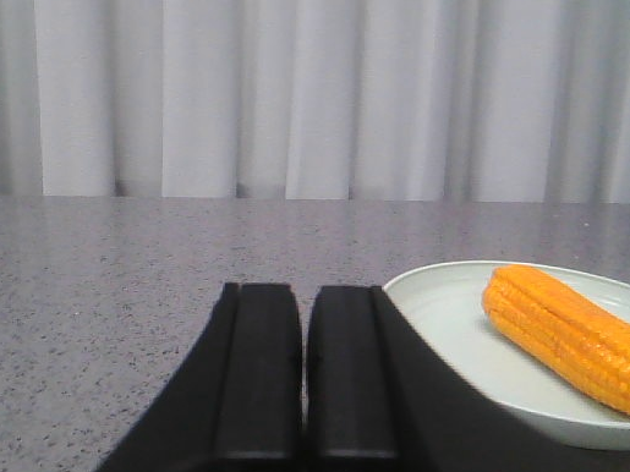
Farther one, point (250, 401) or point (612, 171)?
That would be point (612, 171).

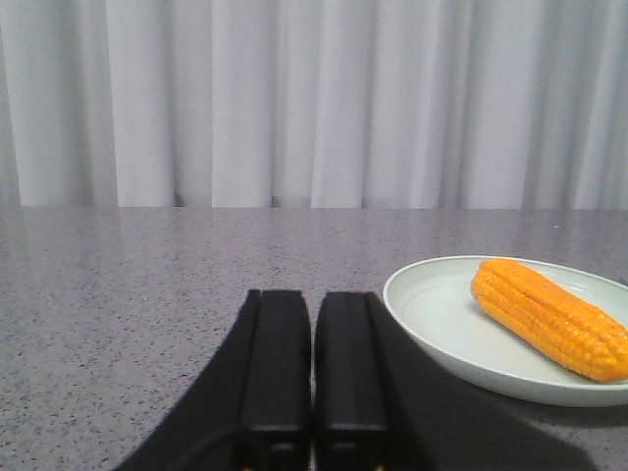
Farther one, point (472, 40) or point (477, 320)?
That would be point (472, 40).

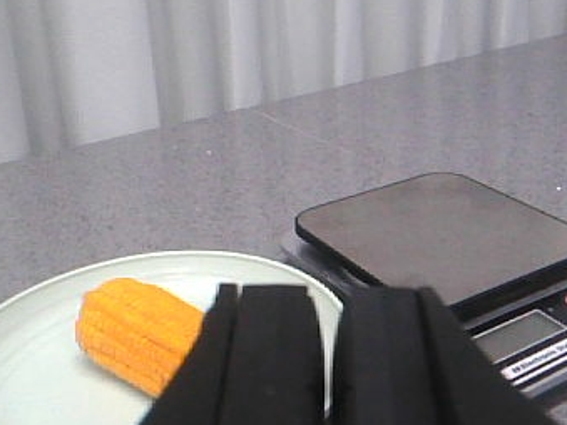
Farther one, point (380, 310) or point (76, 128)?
That would be point (76, 128).

